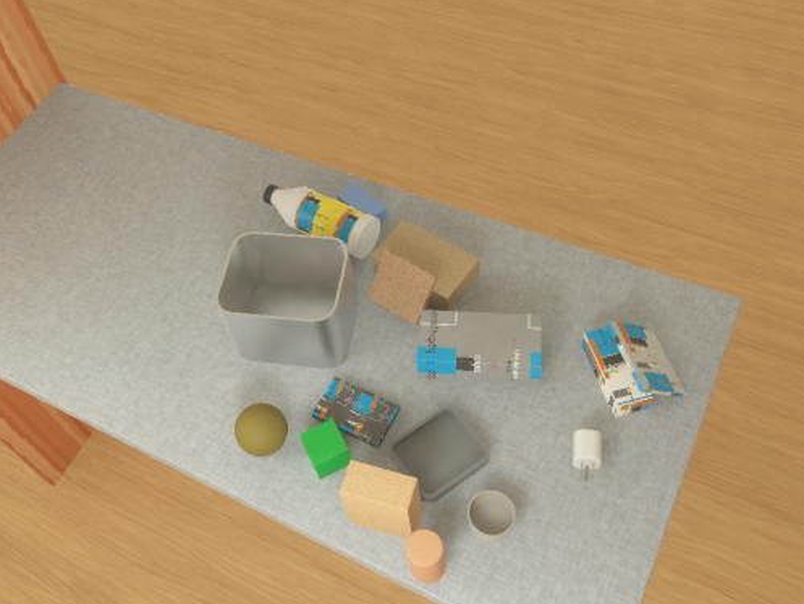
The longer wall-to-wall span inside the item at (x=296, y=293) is 15.1 cm.
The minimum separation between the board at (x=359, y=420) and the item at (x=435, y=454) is 1.4 cm.
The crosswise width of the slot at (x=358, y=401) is 2.8 cm.
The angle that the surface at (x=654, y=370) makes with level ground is 37°.
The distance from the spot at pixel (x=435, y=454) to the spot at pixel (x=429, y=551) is 15.3 cm.
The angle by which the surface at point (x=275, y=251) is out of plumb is 0°.
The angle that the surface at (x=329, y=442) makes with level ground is 0°.
